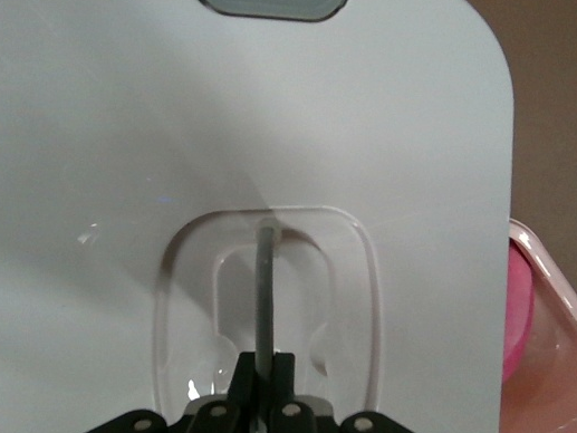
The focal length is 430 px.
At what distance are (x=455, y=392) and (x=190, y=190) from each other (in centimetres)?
15.0

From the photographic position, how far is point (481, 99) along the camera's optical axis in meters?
0.188

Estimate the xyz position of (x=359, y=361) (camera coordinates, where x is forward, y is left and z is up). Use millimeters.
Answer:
(187, -31, -63)

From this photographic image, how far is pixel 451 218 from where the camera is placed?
0.625ft

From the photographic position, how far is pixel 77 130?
16.1 centimetres

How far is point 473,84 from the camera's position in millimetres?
186

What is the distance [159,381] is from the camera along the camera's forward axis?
17.3cm

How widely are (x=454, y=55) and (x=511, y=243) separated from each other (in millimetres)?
249

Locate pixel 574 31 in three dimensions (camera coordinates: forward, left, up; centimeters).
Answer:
(42.7, -28.3, 18.3)

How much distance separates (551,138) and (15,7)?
1.627 feet

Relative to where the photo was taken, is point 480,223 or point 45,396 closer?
point 45,396

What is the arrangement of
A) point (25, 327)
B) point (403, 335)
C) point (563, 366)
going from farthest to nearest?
point (563, 366)
point (403, 335)
point (25, 327)

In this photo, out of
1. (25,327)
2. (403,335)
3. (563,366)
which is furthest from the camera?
(563,366)

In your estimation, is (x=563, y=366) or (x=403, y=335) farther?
(x=563, y=366)

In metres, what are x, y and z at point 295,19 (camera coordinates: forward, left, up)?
(0.170, -0.003, 0.077)

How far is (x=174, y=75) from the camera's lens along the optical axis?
16.5 centimetres

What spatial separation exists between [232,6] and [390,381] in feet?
0.549

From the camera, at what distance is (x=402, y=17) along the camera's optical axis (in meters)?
0.179

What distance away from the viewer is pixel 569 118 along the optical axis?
18.03 inches

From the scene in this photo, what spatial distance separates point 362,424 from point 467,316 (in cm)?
10.8

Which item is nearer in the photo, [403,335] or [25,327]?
[25,327]

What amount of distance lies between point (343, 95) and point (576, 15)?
38.6cm

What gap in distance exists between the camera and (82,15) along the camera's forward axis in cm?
15.7
